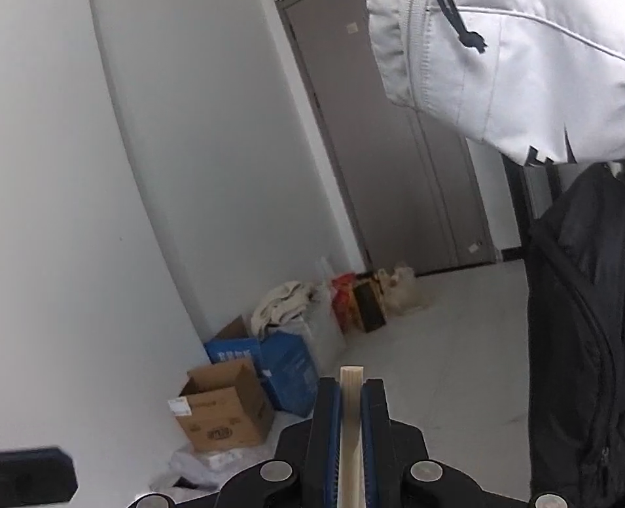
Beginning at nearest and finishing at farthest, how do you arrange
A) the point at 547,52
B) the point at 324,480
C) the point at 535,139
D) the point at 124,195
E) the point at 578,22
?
the point at 324,480, the point at 578,22, the point at 547,52, the point at 535,139, the point at 124,195

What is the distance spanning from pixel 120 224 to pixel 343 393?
4.294 ft

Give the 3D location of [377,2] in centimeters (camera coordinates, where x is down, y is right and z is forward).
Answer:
(-15.9, 3.6, 21.6)

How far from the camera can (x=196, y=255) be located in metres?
1.556

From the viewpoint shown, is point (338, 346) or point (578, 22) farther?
point (338, 346)

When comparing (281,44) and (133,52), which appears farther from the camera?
(281,44)

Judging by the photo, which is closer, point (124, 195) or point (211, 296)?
point (124, 195)

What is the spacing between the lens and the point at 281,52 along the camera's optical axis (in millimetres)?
2418

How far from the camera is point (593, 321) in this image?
0.260 metres

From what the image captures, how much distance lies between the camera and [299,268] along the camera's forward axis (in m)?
2.174

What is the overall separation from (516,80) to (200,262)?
4.822ft

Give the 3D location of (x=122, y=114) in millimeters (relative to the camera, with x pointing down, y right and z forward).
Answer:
(-529, -717, 1331)

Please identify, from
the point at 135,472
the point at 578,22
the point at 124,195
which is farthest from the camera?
the point at 124,195

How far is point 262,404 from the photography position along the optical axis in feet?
4.043

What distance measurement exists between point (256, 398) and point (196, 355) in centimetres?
32.2

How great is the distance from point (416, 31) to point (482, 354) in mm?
1435

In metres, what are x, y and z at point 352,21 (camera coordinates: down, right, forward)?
(-1.459, 0.214, 2.222)

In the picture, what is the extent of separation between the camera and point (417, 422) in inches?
46.50

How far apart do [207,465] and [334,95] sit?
218.2 centimetres

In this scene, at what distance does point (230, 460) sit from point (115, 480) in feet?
1.242

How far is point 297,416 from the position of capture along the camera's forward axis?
132.8 centimetres

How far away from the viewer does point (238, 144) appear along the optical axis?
6.306 feet

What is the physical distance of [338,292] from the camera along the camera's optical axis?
1.991 m
